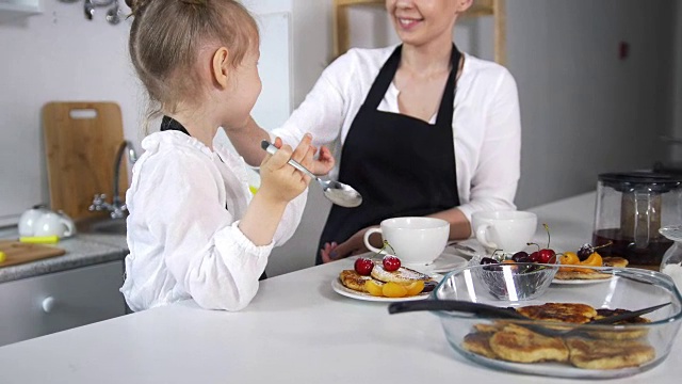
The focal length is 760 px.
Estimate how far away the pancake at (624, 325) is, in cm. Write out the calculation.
Edges: (589, 331), (648, 331)
True size ≈ 5.6 cm
Apparent size = 648 - 589 = 59 px
Distance from the camera = focal length × true size / apparent size = 760 × 5.6 / 59 = 72.1 cm
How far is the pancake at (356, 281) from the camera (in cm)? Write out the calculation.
Edges: (338, 278), (366, 288)
True size ≈ 4.2 cm
Apparent size = √((366 - 338)² + (288 - 278)²) = 30 px
Distance from the camera = focal length × true size / apparent size = 760 × 4.2 / 30 = 106.4 cm
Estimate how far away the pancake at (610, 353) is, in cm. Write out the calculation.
Edges: (569, 353), (655, 357)
True size ≈ 8.2 cm
Apparent size = √((655 - 569)² + (357 - 353)²) = 86 px
Distance from the camera = focal length × true size / apparent size = 760 × 8.2 / 86 = 72.5 cm
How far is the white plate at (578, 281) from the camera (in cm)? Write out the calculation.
Edges: (551, 281), (610, 280)
True size ≈ 7.9 cm
Apparent size = √((610 - 551)² + (281 - 280)²) = 59 px
Distance from the camera = focal length × true size / apparent size = 760 × 7.9 / 59 = 101.8 cm
